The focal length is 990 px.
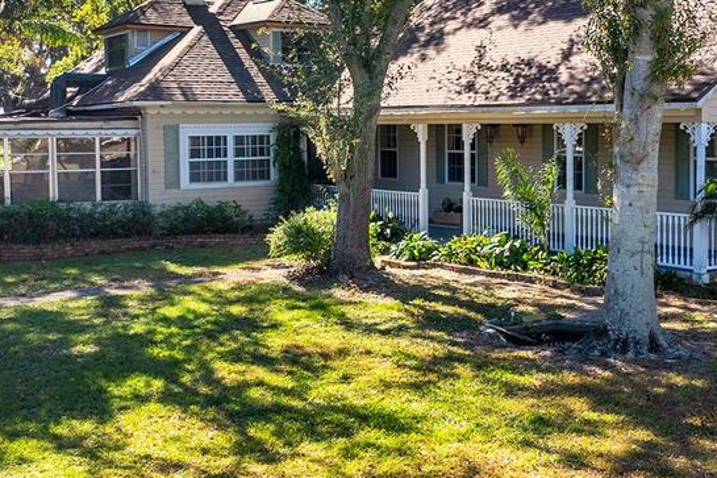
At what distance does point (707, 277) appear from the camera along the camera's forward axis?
15399 mm

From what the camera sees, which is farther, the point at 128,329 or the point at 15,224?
the point at 15,224

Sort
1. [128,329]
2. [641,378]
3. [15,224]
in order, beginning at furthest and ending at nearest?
[15,224], [128,329], [641,378]

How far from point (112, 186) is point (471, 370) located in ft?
44.6

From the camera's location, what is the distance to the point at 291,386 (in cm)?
1038

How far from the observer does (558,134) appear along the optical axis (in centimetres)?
1875

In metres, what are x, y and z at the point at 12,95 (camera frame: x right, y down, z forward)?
(-21.41, -8.91, 62.10)

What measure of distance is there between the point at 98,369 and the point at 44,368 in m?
0.62

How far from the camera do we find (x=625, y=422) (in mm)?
9010

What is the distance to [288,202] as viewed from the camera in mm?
23513

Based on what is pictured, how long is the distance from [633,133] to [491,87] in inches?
312

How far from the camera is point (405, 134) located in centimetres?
2337

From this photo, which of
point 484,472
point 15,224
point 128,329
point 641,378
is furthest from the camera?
point 15,224

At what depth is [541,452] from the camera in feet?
27.2

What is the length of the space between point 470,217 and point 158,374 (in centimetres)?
970

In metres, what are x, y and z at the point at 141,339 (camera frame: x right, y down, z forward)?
(-2.73, 1.25, 12.67)

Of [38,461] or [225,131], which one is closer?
[38,461]

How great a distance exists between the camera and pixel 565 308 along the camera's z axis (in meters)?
14.0

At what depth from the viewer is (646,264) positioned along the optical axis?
1126cm

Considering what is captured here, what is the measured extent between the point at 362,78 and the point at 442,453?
29.5ft

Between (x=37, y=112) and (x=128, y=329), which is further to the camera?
(x=37, y=112)

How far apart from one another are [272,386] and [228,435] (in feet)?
4.95

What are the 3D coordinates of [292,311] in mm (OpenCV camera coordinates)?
(-929, 1023, 14210)
